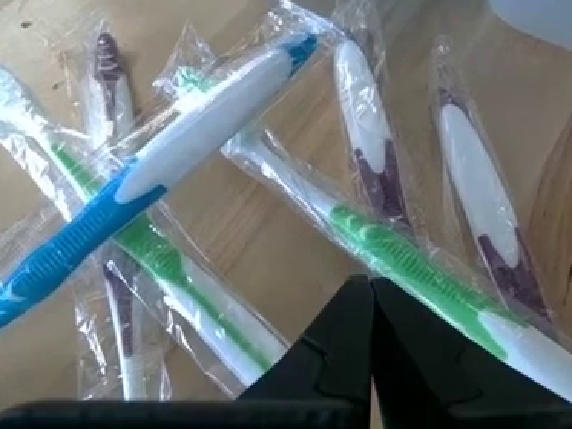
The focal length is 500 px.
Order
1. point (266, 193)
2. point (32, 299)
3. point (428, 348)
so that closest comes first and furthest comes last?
point (428, 348) < point (32, 299) < point (266, 193)

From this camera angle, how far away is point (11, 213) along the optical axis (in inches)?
6.85

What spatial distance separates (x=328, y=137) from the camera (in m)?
0.177

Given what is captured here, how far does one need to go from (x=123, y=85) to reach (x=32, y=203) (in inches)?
2.14

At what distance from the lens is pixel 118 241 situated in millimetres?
143

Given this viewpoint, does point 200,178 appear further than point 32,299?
Yes

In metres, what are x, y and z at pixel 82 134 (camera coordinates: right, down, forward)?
(-0.071, -0.028, 0.181)

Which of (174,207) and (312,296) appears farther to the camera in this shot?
(174,207)

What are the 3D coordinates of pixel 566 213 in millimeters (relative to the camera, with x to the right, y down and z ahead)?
(92, 0, 157)

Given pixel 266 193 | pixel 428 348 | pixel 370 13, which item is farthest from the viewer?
pixel 370 13

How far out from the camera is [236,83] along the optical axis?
0.141m

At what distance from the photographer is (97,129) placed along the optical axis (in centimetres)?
18.0

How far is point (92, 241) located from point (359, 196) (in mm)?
81

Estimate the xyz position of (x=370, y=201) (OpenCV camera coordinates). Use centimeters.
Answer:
(2.7, -0.4, 15.9)

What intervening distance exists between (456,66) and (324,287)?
0.105 m

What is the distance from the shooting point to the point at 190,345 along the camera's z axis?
140mm

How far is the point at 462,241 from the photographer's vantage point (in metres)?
0.150

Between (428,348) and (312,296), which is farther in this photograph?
(312,296)

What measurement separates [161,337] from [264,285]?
32 millimetres

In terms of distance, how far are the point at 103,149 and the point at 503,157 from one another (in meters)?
0.132

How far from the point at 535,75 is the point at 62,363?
0.625 feet

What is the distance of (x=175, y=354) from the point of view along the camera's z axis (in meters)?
0.140

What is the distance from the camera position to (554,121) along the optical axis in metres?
0.174
